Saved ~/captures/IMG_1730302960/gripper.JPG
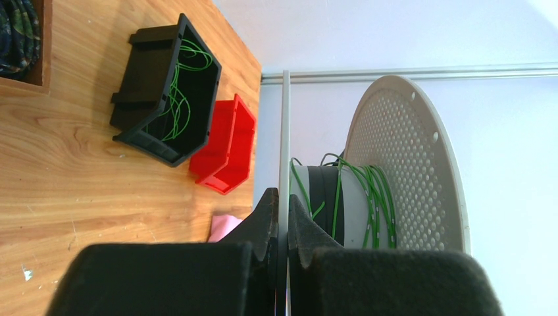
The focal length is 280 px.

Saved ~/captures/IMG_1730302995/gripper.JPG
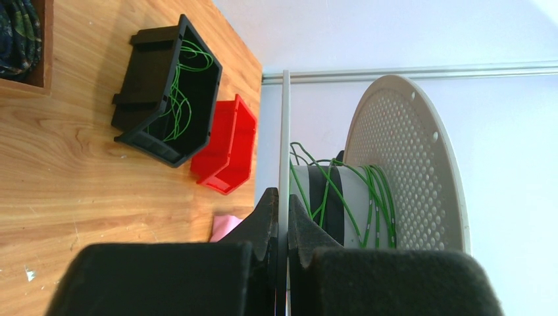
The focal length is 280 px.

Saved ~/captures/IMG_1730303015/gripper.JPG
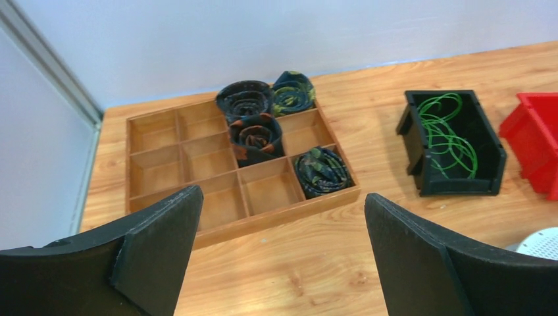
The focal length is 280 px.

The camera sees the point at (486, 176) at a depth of 44.5 cm.
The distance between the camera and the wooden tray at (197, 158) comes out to 51.7 cm.
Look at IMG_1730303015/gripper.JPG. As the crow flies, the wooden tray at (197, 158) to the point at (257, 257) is 21.2 cm.
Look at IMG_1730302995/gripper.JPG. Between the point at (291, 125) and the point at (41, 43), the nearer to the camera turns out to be the point at (41, 43).
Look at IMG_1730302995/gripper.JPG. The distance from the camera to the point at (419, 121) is 13.6 cm.
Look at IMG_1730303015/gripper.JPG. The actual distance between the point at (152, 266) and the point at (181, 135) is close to 44.2 cm.
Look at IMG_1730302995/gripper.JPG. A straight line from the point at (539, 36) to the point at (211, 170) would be 83.7 cm long.
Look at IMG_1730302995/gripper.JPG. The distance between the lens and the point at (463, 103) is 86.1 cm.
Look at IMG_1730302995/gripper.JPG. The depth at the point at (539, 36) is 68.5 cm.
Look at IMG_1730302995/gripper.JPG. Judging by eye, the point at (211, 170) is 51.3 cm from the camera.
